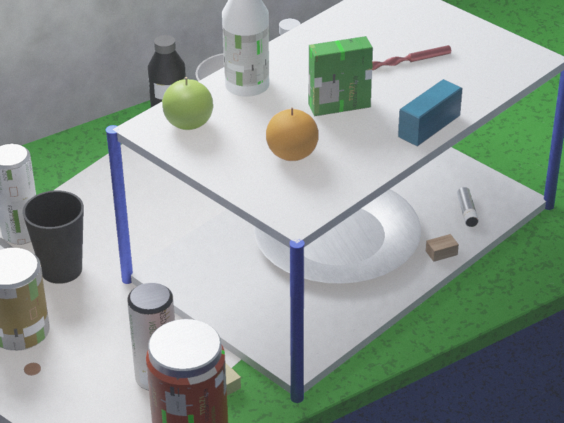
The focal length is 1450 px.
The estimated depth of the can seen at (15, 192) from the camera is one hundred eighty-nine centimetres.
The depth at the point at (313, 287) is one hundred eighty-six centimetres.
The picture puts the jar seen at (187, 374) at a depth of one hundred fifty-seven centimetres.
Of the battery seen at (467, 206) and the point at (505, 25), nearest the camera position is the battery seen at (467, 206).
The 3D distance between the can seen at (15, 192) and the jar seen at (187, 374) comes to forty-five centimetres.
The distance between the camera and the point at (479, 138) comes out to two hundred thirteen centimetres.
